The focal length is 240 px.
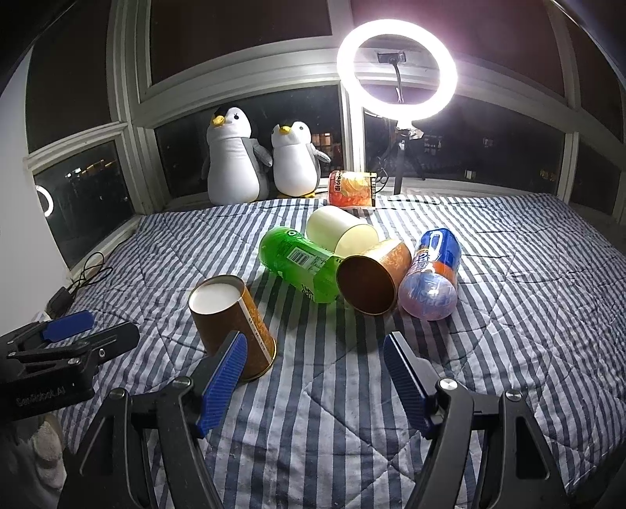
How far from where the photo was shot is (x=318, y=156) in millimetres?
583

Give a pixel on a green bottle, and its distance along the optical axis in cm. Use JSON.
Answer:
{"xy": [301, 262], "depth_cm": 27.5}

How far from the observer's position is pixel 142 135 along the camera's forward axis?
22.86 inches

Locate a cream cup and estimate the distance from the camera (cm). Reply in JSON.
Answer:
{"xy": [340, 233], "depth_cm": 30.0}

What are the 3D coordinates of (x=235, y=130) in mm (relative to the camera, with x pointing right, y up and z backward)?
(-201, 360, -520)

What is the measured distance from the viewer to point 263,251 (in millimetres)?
321

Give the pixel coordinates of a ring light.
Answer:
(397, 71)

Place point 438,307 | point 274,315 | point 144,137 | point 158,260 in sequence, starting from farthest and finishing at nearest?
point 144,137, point 158,260, point 274,315, point 438,307

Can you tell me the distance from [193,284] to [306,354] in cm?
22.4

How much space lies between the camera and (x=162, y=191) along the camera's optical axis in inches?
29.09

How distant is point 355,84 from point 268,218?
0.379m

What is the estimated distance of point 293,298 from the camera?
0.304 meters

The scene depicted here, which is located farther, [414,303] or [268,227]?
[268,227]

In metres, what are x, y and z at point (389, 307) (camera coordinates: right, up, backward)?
(0.081, -0.039, -0.249)

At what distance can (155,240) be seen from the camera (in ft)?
1.681

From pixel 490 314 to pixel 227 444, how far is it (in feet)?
1.052

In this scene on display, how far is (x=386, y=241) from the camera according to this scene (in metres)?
0.294

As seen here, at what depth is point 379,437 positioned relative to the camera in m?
0.157

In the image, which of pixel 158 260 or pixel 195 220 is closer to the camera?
pixel 158 260

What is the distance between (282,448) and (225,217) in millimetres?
515

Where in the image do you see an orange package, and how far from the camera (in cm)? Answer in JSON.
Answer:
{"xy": [352, 188], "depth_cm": 46.2}
